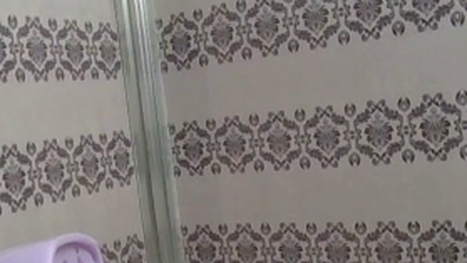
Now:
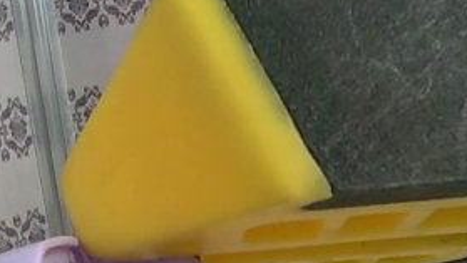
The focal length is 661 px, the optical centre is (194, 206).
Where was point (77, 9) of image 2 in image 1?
[180, 49]
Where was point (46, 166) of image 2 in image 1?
[145, 195]
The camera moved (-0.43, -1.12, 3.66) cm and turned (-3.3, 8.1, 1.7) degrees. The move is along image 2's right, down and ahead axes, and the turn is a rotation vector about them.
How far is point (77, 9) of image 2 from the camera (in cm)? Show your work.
Same point in image 1: (180, 49)
Lens distortion: small
Corrected for the turn = (180, 49) rotated by (3.3, -8.1, -1.7) degrees = (79, 8)
Disparity in x = 79 - 77 = 2 px, too small to triangulate
Depth ≈ 76.9 cm
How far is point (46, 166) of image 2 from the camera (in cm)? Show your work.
Same point in image 1: (145, 195)
Lens distortion: small
Corrected for the turn = (145, 195) rotated by (3.3, -8.1, -1.7) degrees = (48, 159)
Disparity in y = 159 - 166 = -7 px, too small to triangulate
Depth ≈ 81.0 cm
